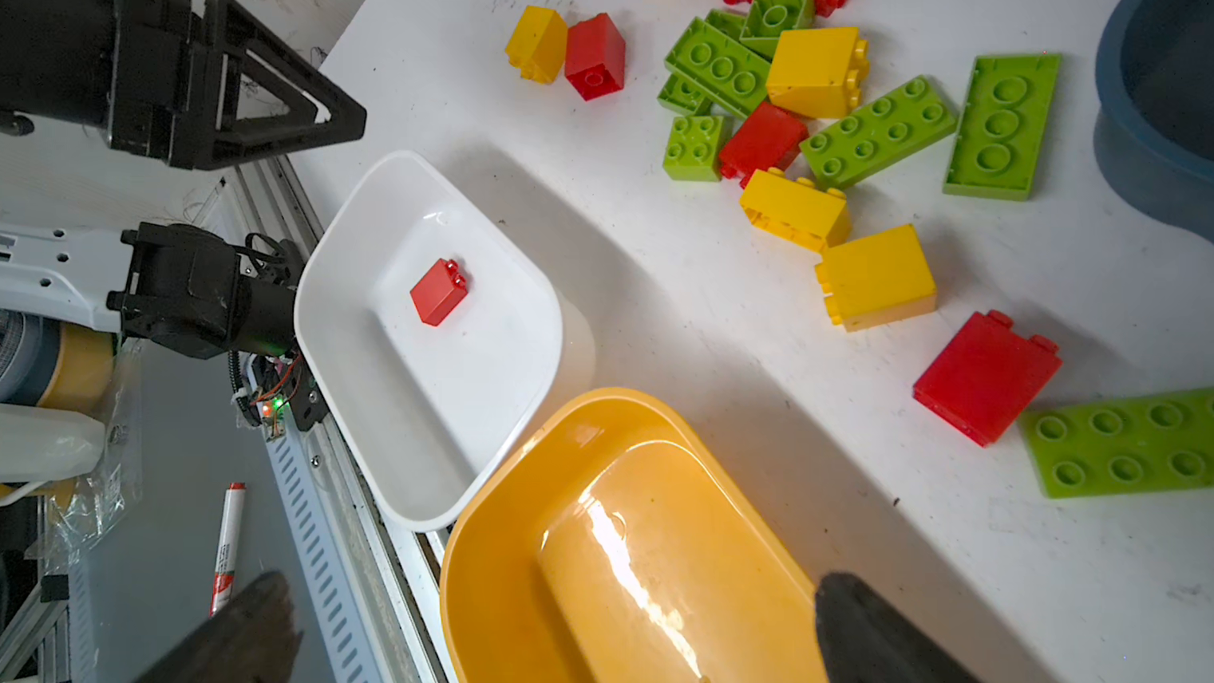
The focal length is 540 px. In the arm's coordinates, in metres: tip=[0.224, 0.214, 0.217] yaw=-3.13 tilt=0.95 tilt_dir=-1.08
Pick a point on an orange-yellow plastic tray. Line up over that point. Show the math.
Orange-yellow plastic tray: at (628, 598)
Where the gripper would land: (776, 532)
Offset right in the picture ~ -0.078 m
Offset up in the picture ~ -0.032 m
Picture right, in the arm's axes = (cos(yaw), sin(yaw)) = (cos(-3.13), sin(-3.13)) = (-1.000, -0.012)
Picture up, in the arm's axes = (-sin(yaw), cos(yaw)) = (0.012, -1.000)
Move = offset right * picture right + offset up * picture up = -0.078 * (-1.000, -0.012) + (-0.032) * (0.012, -1.000) = (0.078, 0.033) m
Goal = tip + move = (0.224, 0.214) + (0.078, 0.033) = (0.302, 0.247) m
Distance to move = sqrt(0.078**2 + 0.033**2) = 0.085 m
Lined up already (within 0.02 m)? 0.085 >= 0.02, so no
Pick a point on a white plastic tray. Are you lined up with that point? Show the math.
White plastic tray: at (436, 394)
Where the gripper would land: (776, 532)
Offset right in the picture ~ -0.229 m
Offset up in the picture ~ 0.085 m
Picture right, in the arm's axes = (cos(yaw), sin(yaw)) = (cos(-3.13), sin(-3.13)) = (-1.000, -0.012)
Picture up, in the arm's axes = (-sin(yaw), cos(yaw)) = (0.012, -1.000)
Move = offset right * picture right + offset up * picture up = -0.229 * (-1.000, -0.012) + 0.085 * (0.012, -1.000) = (0.230, -0.082) m
Goal = tip + move = (0.224, 0.214) + (0.230, -0.082) = (0.454, 0.132) m
Distance to move = sqrt(0.230**2 + (-0.082)**2) = 0.244 m
Lined up (within 0.02 m)? 0.244 >= 0.02, so no
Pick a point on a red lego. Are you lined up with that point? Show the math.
Red lego: at (979, 384)
Where the gripper would land: (776, 532)
Offset right in the picture ~ 0.089 m
Offset up in the picture ~ 0.054 m
Picture right, in the arm's axes = (cos(yaw), sin(yaw)) = (cos(-3.13), sin(-3.13)) = (-1.000, -0.012)
Picture up, in the arm's axes = (-sin(yaw), cos(yaw)) = (0.012, -1.000)
Move = offset right * picture right + offset up * picture up = 0.089 * (-1.000, -0.012) + 0.054 * (0.012, -1.000) = (-0.088, -0.055) m
Goal = tip + move = (0.224, 0.214) + (-0.088, -0.055) = (0.136, 0.159) m
Distance to move = sqrt((-0.088)**2 + (-0.055)**2) = 0.104 m
Lined up (within 0.02 m)? 0.104 >= 0.02, so no
